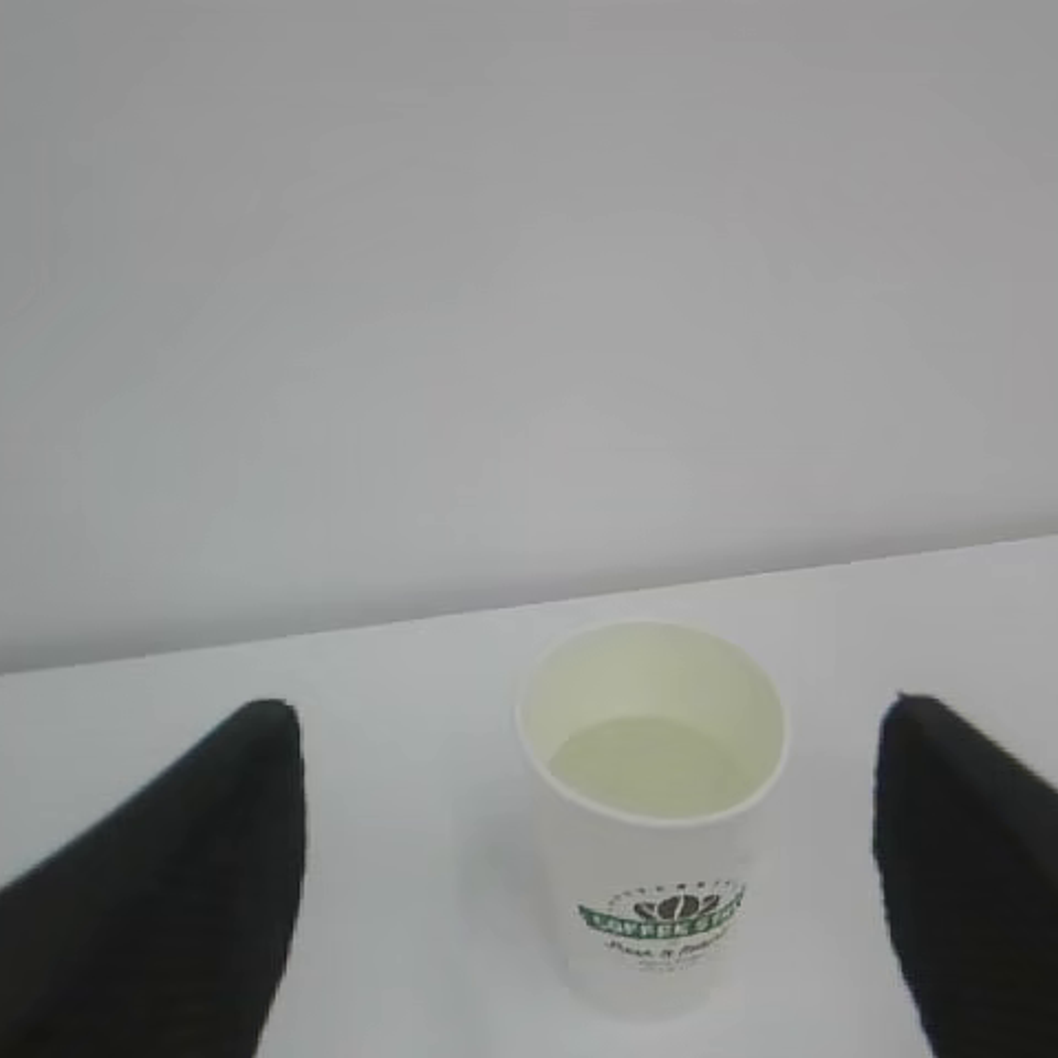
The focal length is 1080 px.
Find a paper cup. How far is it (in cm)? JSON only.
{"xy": [649, 880], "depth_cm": 31.1}
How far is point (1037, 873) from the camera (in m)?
0.080
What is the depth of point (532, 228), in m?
0.459
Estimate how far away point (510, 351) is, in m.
0.492
